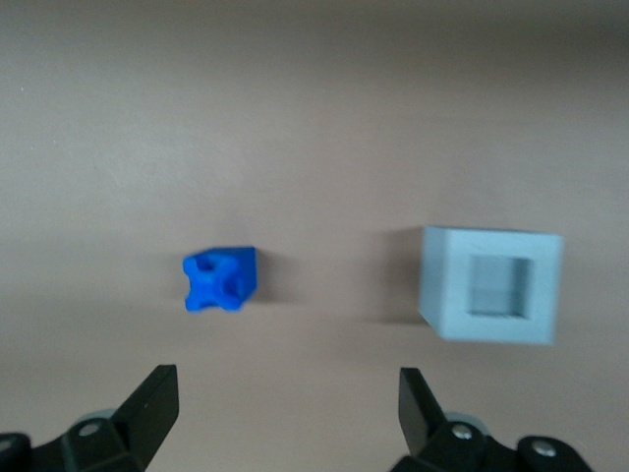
Question: In terms of depth, which comes first from the camera: the spot at <270, 262> or the spot at <576, 455>?
Answer: It looks like the spot at <576, 455> is nearer.

Question: how far away is the spot at <440, 368> from the camera in this shot
(Unit: cm)
Answer: I'd say 39.4 cm.

Question: Say the depth of the spot at <15, 352>. (Unit: cm)
Answer: Around 39.1 cm.

